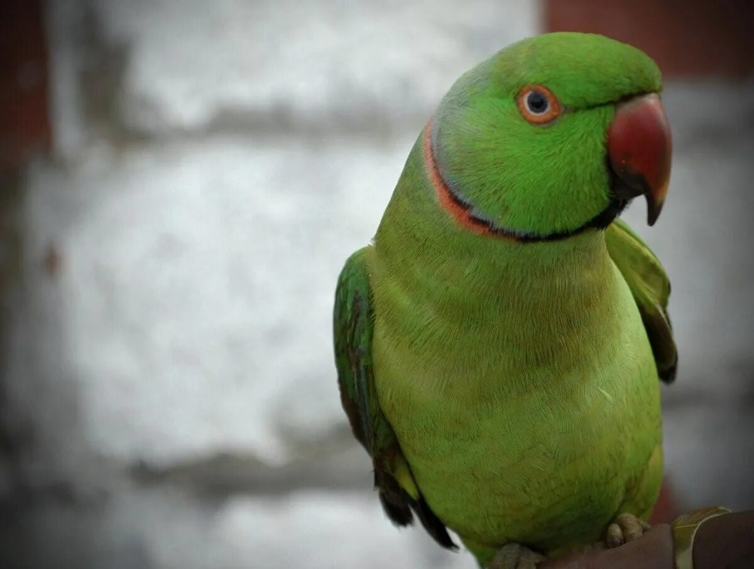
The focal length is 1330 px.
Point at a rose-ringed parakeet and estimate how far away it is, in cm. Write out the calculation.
Pixel: (519, 309)
Opposite edges: (485, 565), (557, 33)
Apparent size = sqrt((557 - 485)**2 + (565 - 33)**2) = 537 px
True size ~ 15.5 cm
Distance = focal length * true size / apparent size = 1330 * 15.5 / 537 = 38.4 cm
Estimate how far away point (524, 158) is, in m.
0.35
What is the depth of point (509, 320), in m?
0.38
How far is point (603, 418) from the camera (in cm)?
39.0
